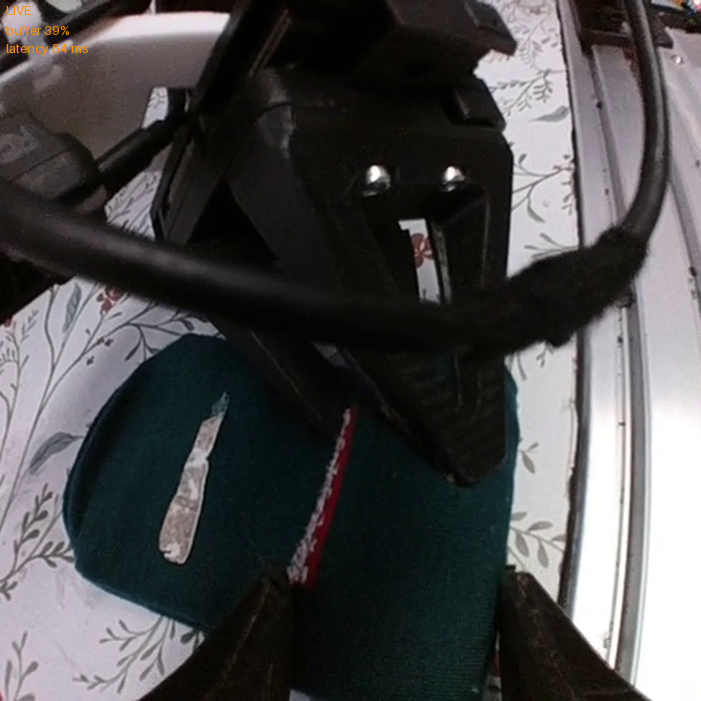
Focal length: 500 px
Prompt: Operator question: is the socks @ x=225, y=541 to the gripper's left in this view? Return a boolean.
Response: true

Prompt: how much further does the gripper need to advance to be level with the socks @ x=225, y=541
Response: 0.024 meters

